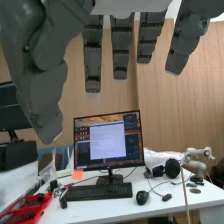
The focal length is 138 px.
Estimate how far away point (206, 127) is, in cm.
280.0
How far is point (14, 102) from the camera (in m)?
1.122
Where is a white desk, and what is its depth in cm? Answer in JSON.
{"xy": [164, 202], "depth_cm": 71.1}
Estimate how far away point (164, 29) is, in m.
2.808
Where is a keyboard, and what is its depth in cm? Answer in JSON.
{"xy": [98, 192], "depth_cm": 85.3}
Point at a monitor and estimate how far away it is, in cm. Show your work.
Pixel: (107, 142)
Edges: (74, 145), (141, 139)
Apparent size = sqrt((141 - 74)^2 + (145 - 139)^2) = 67 px
Physical size ≈ 51.4 cm
Distance = focal length * physical size / apparent size = 138 * 51.4 / 67 = 105.9 cm
